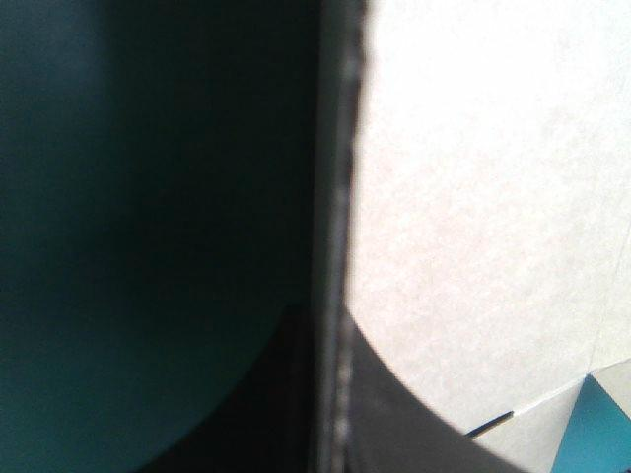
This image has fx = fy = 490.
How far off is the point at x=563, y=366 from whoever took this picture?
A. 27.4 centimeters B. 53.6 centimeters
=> A
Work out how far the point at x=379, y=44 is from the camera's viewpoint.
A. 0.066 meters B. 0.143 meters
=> B
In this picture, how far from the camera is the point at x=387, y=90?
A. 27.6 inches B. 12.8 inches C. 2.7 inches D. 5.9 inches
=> D
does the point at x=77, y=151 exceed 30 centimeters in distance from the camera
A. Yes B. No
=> B
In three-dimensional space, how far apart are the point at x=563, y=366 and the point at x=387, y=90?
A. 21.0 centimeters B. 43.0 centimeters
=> A
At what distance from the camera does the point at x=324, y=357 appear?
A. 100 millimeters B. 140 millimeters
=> A
